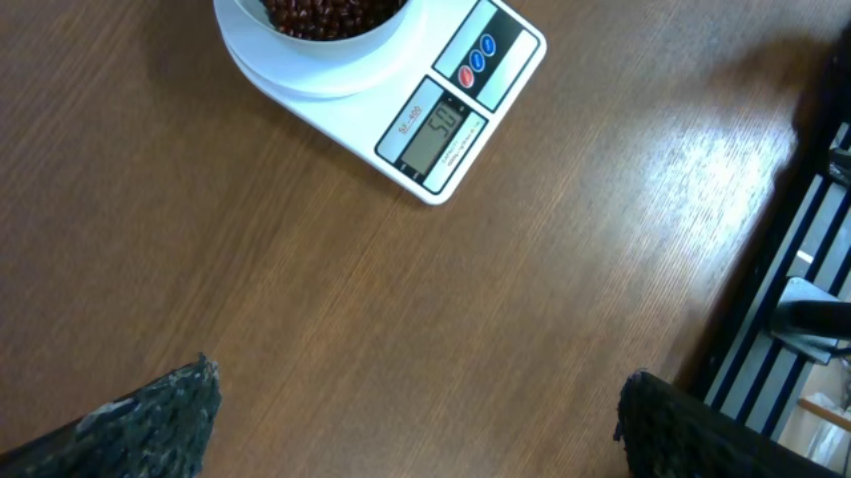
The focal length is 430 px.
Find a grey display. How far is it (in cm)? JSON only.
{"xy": [442, 125], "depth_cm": 30.8}
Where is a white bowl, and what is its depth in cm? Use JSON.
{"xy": [353, 47], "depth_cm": 24.9}
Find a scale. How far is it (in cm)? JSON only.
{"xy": [408, 100], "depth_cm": 30.4}
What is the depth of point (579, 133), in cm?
33.2
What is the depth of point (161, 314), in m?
0.306
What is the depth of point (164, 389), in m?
0.078
